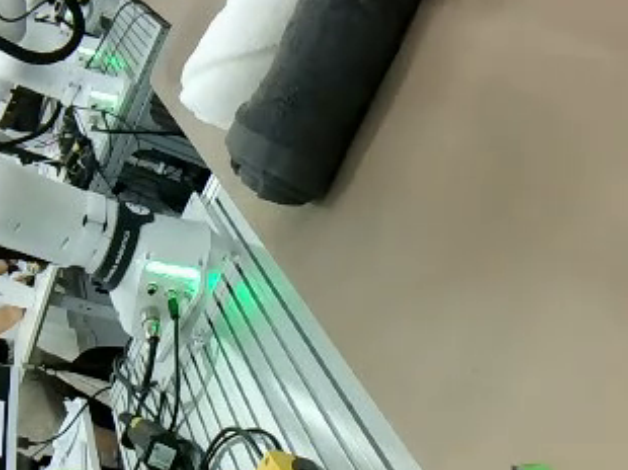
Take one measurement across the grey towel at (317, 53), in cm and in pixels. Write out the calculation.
Real span ≈ 7.7 cm
Opposite edges: (281, 36), (382, 85)
Span in the image = sqrt((382 - 281)^2 + (85 - 36)^2) = 112 px
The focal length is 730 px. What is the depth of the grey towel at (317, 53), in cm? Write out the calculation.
Distance = focal length * real span / span in the image = 730 * 7.7 / 112 = 50.2 cm
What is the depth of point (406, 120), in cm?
46.7
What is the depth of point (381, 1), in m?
0.460
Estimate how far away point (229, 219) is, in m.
1.031
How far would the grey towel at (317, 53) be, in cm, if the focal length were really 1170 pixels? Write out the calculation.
Distance = focal length * real span / span in the image = 1170 * 7.7 / 112 = 80.4 cm
